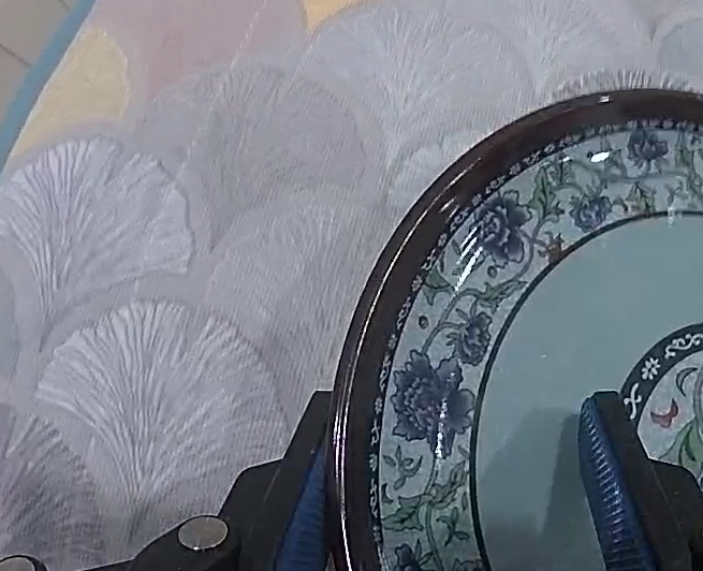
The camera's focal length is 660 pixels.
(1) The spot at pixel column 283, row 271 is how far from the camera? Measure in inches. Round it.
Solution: Depth: 6 in.
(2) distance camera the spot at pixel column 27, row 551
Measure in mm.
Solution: It's roughly 121 mm from the lens.
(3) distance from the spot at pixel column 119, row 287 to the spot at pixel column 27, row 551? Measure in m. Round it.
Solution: Close to 0.06 m.
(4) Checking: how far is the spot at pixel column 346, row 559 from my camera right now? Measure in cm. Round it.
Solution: Its depth is about 10 cm.
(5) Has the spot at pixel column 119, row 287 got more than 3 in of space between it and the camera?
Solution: Yes.
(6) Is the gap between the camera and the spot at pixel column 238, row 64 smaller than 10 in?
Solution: Yes.
